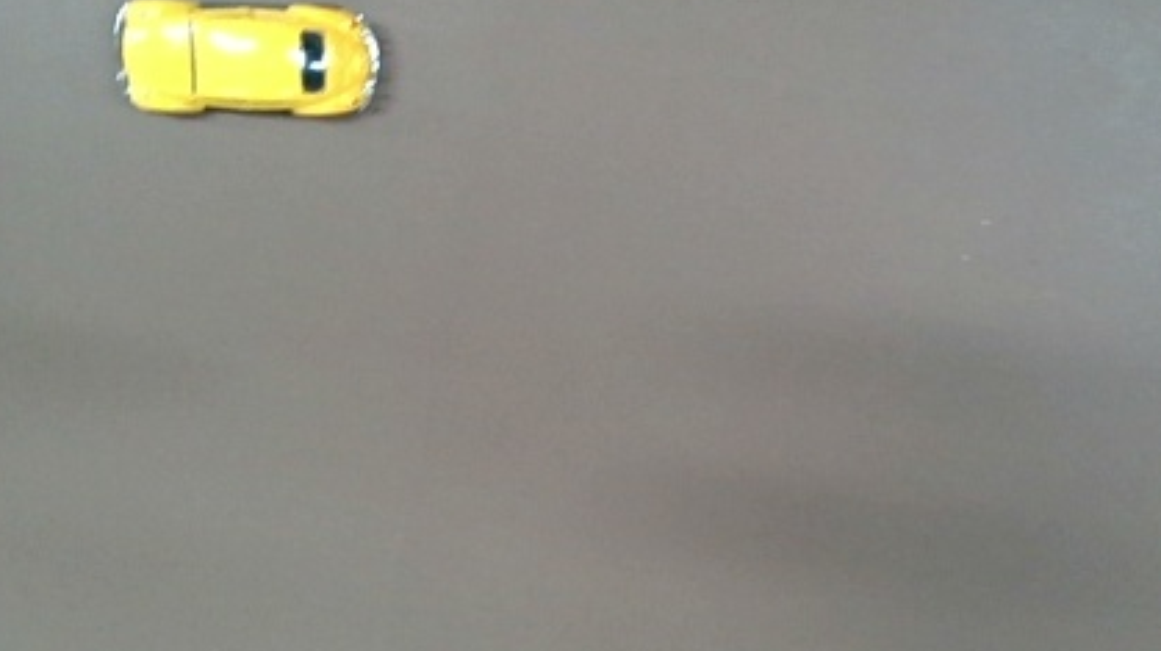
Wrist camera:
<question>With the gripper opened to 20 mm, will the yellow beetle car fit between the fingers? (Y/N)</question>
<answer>N.</answer>
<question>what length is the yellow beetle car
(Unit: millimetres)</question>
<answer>109 mm.</answer>
